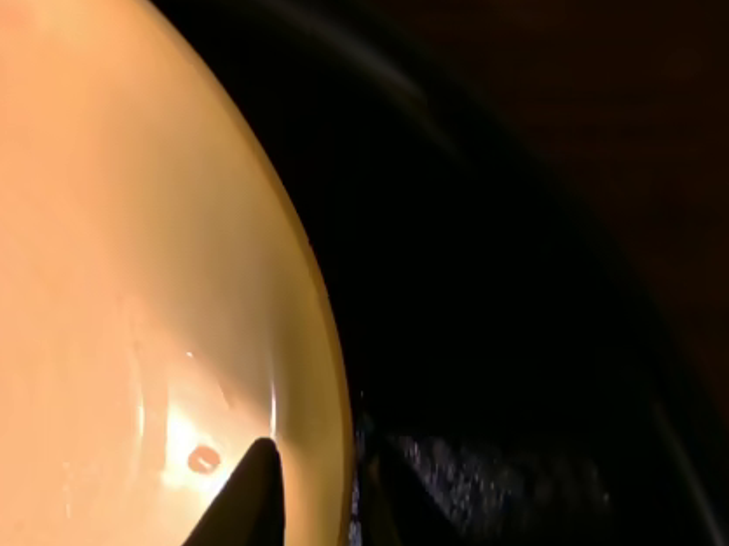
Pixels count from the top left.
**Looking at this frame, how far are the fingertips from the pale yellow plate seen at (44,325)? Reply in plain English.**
The pale yellow plate seen at (44,325) sits 57 mm from the gripper's fingertips.

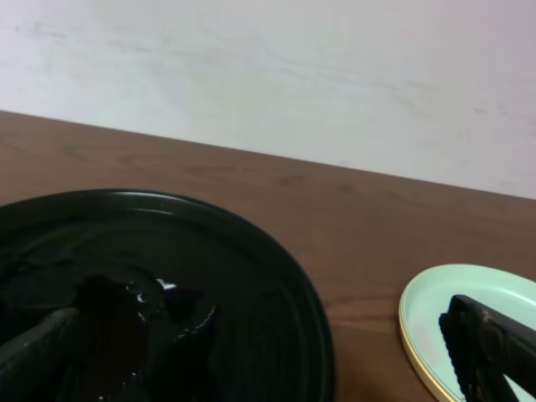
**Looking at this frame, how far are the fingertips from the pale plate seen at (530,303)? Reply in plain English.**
The pale plate seen at (530,303) sits 373 mm from the gripper's fingertips.

